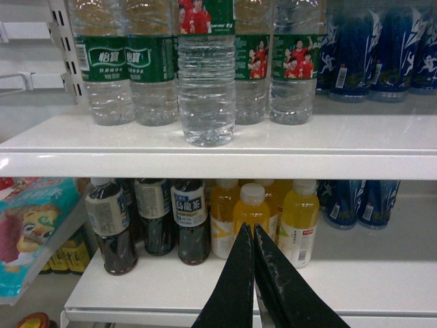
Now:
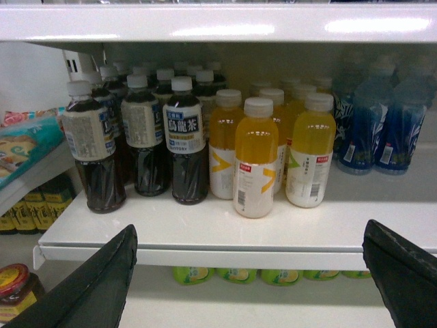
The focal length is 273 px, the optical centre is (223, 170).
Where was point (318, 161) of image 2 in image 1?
[304, 234]
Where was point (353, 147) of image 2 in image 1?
[338, 206]
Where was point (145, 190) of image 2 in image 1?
[155, 251]
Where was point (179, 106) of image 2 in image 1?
[185, 190]
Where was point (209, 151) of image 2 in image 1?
[211, 221]
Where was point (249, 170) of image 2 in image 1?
hidden
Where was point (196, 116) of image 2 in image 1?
[199, 197]
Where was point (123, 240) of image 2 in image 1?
on the gripper
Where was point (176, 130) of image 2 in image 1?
[182, 209]
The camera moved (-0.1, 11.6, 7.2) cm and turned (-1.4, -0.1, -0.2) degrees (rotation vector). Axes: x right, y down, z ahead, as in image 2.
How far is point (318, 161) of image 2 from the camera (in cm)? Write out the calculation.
In image 1: (304, 234)
Lens distortion: small
With the camera's turn undone = (304, 234) rotated by (1.4, 0.1, 0.2) degrees = (304, 227)
Shift in y = 227 − 161 = 66 px
Pixels from centre = 227 − 170 = 57 px
Depth = (focal length × move down − pixels from centre × move ahead) ÷ shift = (273 × 11.6 − 57 × 7.2) ÷ 66 = (3166.8 − 410.4) ÷ 66 = 2756.4 ÷ 66 = 41.8 cm
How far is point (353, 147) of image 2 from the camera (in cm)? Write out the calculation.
In image 1: (338, 206)
Lens distortion: small
With the camera's turn undone = (338, 206) rotated by (1.4, 0.1, 0.2) degrees = (338, 200)
Shift in y = 200 − 147 = 53 px
Pixels from centre = 200 − 170 = 30 px
Depth = (focal length × move down − pixels from centre × move ahead) ÷ shift = (273 × 11.6 − 30 × 7.2) ÷ 53 = (3166.8 − 216) ÷ 53 = 2950.8 ÷ 53 = 55.7 cm
